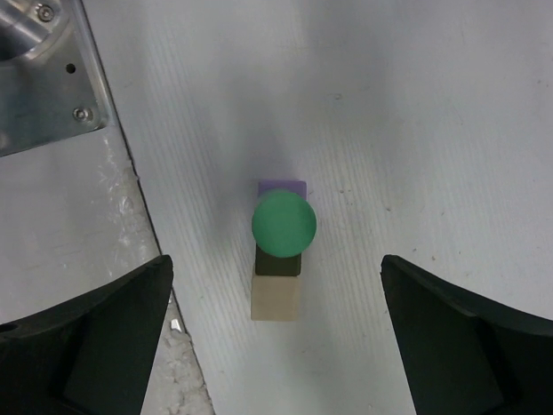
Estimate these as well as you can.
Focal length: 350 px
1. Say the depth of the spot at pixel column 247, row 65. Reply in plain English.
Roughly 23.5 cm from the viewpoint.
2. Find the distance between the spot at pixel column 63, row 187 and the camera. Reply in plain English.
Its depth is about 23.0 cm.
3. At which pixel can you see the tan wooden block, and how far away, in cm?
column 276, row 298, 22.1 cm
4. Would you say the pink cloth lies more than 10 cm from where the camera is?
I can't answer that: there isn't a pink cloth in the photo.
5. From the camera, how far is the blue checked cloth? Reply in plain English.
I can't tell, because I don't see any blue checked cloth.
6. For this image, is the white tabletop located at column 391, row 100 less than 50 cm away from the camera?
Yep.
